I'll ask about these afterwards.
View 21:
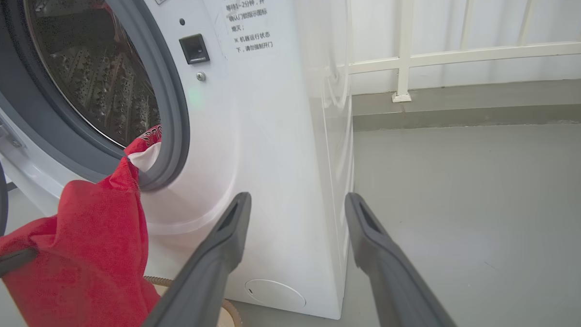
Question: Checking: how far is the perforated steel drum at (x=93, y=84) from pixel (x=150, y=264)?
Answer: about 44.1 centimeters

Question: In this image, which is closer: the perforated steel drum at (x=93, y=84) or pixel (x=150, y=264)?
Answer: pixel (x=150, y=264)

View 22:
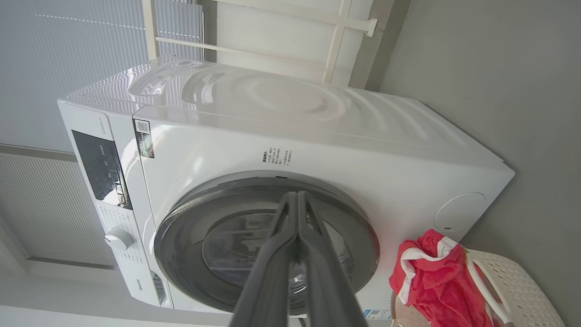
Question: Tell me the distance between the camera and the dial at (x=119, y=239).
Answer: about 49.7 centimeters

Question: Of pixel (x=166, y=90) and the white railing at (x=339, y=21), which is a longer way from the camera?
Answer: the white railing at (x=339, y=21)

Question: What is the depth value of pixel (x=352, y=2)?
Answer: about 115.7 centimeters

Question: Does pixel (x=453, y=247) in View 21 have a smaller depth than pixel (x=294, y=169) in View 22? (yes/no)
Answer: no

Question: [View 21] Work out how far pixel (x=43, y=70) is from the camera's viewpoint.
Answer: about 38.1 centimeters

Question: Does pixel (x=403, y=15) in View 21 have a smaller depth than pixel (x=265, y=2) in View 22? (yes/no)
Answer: yes

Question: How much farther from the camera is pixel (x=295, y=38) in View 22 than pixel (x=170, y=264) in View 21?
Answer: 79.1 centimeters

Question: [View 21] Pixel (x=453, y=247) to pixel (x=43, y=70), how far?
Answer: about 85.6 centimeters

